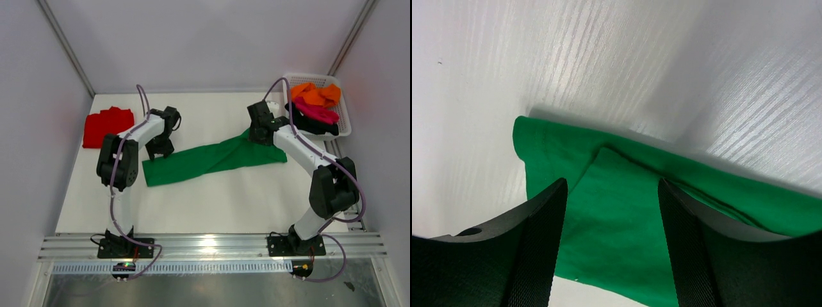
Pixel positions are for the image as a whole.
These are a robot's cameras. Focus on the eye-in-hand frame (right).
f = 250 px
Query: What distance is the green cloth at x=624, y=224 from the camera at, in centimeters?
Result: 19.1 centimeters
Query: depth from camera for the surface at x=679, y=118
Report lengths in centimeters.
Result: 14.0 centimeters
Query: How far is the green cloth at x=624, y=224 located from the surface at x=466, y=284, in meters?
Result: 0.144 meters
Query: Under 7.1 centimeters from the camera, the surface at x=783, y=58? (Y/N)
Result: N
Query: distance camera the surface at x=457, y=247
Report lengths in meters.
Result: 0.046 meters
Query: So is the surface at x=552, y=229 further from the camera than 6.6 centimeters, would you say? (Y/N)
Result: Y
